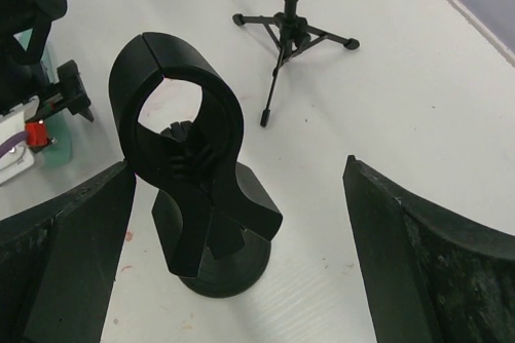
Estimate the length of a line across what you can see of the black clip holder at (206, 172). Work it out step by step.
Real size ≈ 3.7 cm
Edge pixels: (146, 180), (241, 144)
Size in the image = √((241 - 146)² + (180 - 144)²) = 102 px
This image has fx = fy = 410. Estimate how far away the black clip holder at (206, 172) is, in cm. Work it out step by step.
Distance = focal length · real size / size in the image = 410 · 3.7 / 102 = 14.9 cm
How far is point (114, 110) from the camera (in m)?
0.135
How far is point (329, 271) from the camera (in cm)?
42.9
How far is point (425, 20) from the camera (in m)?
0.588
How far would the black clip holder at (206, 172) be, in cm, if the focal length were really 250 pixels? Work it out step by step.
Distance = focal length · real size / size in the image = 250 · 3.7 / 102 = 9.1 cm
